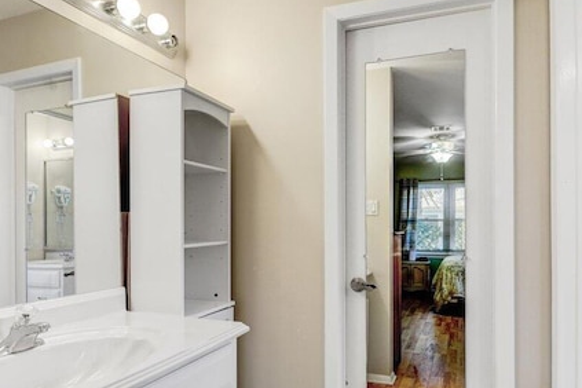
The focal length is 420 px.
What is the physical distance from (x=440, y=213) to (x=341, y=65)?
766 mm

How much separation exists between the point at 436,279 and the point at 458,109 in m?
0.72

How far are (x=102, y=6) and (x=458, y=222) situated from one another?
163 centimetres

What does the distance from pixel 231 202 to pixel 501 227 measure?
1175 millimetres

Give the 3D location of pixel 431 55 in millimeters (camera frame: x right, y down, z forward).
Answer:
(586, -567, 1742)

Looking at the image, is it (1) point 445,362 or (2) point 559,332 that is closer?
(2) point 559,332

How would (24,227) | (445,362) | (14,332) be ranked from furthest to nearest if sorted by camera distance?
(445,362), (24,227), (14,332)

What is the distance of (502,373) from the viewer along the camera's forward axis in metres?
1.45

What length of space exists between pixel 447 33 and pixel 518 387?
141 cm

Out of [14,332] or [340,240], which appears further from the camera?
[340,240]

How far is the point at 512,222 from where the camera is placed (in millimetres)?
1487

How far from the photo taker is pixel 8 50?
135cm

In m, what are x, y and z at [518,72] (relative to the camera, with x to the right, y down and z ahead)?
(0.84, -0.45, 1.53)

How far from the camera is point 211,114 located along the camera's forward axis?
180 cm

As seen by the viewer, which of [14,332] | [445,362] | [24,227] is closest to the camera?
[14,332]

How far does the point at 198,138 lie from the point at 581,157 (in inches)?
60.8

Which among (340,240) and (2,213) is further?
(340,240)

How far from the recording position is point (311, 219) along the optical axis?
1.81 meters

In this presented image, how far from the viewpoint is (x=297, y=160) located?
1856 millimetres

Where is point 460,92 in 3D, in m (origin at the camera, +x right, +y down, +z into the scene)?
(0.70, -0.41, 1.71)

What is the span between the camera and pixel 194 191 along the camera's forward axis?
1.97 meters

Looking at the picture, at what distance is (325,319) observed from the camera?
5.70 feet

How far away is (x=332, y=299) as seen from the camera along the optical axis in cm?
172
